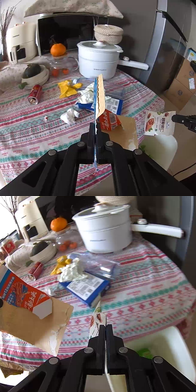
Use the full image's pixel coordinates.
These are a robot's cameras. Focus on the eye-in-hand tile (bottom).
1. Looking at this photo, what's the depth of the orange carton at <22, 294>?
roughly 19.3cm
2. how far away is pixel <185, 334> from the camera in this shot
roughly 31.3cm
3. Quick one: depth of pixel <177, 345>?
roughly 24.4cm
